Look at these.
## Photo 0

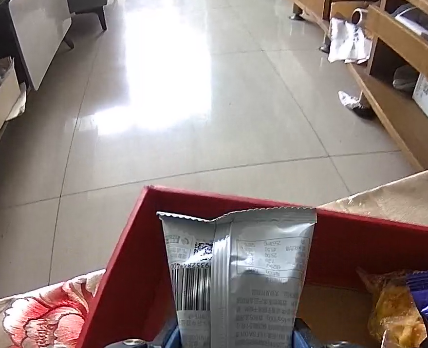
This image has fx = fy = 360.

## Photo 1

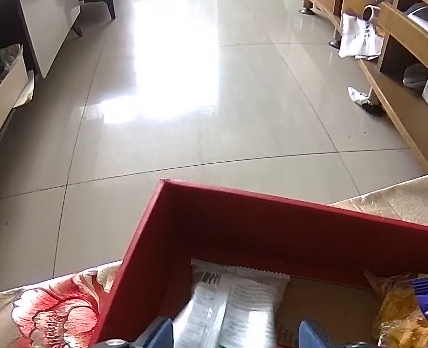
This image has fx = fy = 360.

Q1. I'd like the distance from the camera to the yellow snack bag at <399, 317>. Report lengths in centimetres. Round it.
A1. That's 18 centimetres.

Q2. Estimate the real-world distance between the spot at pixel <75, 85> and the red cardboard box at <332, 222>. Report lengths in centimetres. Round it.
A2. Just about 99 centimetres.

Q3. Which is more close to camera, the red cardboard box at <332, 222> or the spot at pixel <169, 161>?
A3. the red cardboard box at <332, 222>

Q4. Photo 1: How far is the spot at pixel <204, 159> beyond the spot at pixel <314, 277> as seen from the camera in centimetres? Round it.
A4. Depth difference is 51 centimetres.

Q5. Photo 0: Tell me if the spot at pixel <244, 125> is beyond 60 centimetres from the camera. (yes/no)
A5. yes

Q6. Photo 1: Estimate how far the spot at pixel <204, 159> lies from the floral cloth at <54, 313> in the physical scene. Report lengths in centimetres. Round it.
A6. Straight line: 54 centimetres.

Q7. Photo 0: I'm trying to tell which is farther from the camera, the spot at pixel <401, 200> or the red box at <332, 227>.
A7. The spot at pixel <401, 200> is further.

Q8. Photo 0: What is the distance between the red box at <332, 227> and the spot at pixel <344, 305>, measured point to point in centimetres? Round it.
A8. I'd say 6 centimetres.

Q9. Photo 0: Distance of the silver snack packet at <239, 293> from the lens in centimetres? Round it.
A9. About 13 centimetres from the camera.

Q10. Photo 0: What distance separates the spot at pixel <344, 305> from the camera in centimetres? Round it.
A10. Estimated at 23 centimetres.

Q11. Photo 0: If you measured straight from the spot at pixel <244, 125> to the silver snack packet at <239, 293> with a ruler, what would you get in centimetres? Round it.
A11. Just about 75 centimetres.

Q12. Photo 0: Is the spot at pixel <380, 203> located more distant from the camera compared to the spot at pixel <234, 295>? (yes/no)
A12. yes

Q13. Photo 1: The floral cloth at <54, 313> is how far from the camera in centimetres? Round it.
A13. The depth is 23 centimetres.

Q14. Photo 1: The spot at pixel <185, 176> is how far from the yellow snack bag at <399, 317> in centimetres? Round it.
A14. They're about 57 centimetres apart.

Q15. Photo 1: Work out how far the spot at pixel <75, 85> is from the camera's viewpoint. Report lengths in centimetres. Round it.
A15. It's 101 centimetres away.

